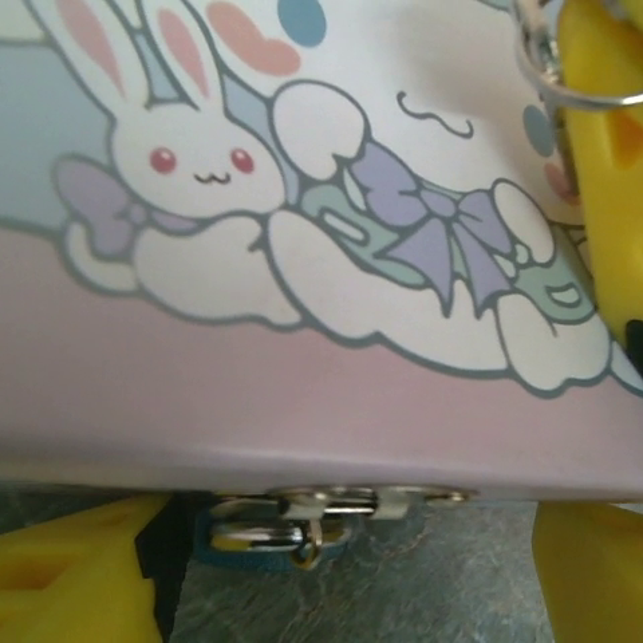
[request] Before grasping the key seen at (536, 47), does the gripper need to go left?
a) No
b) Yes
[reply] a
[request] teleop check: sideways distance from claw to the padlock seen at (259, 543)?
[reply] 0.6in left
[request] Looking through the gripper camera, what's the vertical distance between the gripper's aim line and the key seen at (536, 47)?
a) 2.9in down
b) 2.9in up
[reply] b
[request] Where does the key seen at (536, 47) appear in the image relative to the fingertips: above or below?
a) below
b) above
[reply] b
